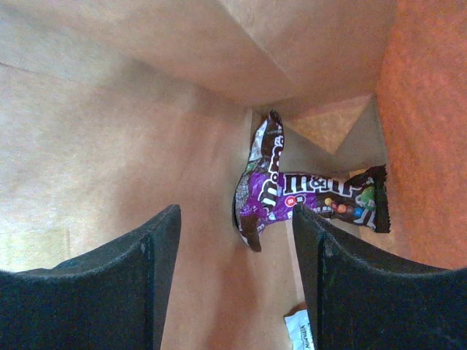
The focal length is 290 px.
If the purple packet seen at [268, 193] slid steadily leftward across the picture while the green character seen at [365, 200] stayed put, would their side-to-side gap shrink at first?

no

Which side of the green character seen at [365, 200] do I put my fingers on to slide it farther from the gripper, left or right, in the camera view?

left

